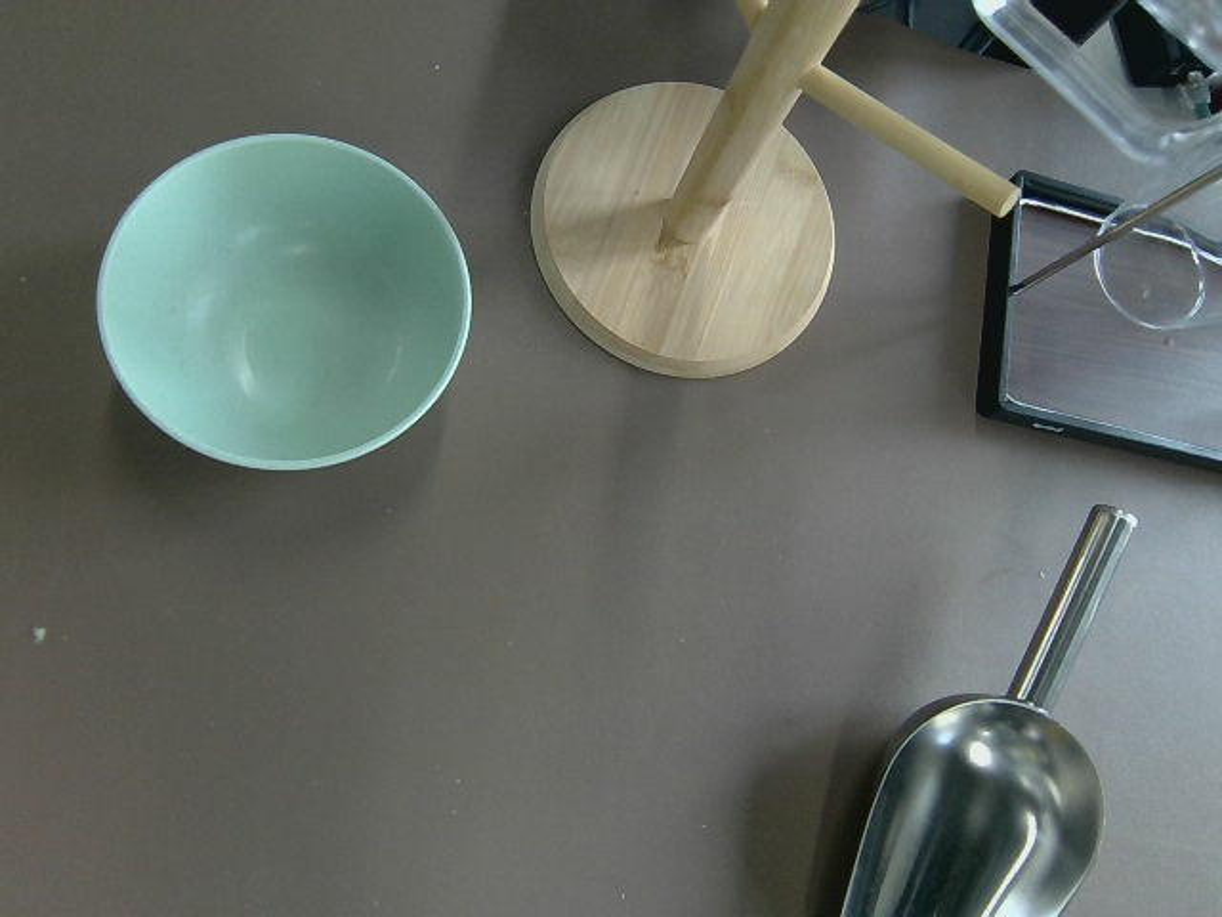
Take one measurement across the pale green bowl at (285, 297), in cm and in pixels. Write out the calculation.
Actual size ≈ 13.4 cm
Edge pixels: (96, 302), (470, 302)
Size in the image = 470 - 96 = 374 px
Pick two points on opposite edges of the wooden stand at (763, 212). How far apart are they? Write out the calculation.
Actual size ≈ 12.9 cm
Edge pixels: (676, 84), (822, 299)
Size in the image = sqrt((822 - 676)^2 + (299 - 84)^2) = 260 px
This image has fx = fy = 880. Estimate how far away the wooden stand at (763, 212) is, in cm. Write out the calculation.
Depth = focal length * actual size / size in the image = 880 * 12.9 / 260 = 43.7 cm
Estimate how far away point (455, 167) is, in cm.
41.9
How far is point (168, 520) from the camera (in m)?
0.36
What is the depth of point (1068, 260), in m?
0.41
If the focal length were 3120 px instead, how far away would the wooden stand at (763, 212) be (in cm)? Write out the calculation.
Depth = focal length * actual size / size in the image = 3120 * 12.9 / 260 = 154.8 cm
